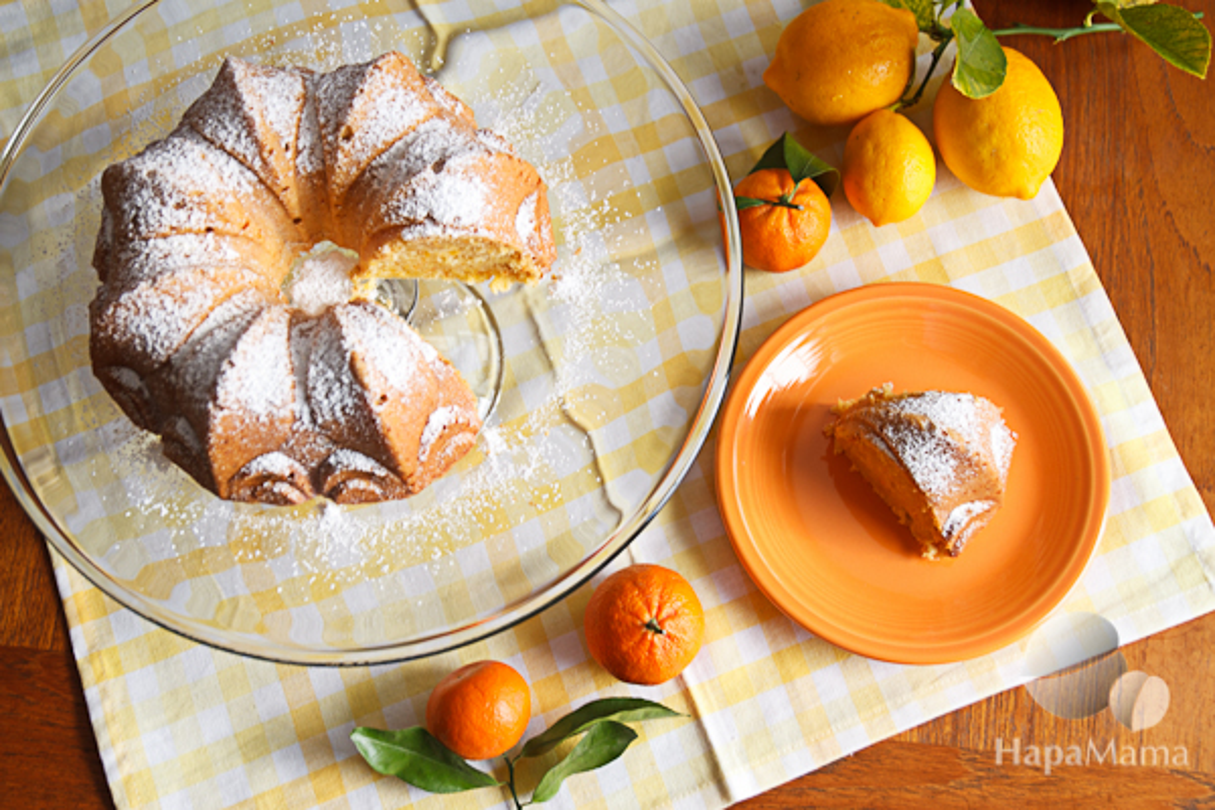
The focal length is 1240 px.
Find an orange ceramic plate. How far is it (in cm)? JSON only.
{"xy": [855, 527], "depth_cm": 60.2}
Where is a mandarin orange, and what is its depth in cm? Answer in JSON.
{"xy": [644, 624], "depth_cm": 56.2}
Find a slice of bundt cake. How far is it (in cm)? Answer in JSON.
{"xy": [930, 460], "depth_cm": 56.8}
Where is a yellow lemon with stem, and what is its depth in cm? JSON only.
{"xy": [1003, 132], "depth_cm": 58.2}
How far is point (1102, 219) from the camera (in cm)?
64.4
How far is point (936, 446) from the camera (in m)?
0.568
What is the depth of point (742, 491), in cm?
59.7
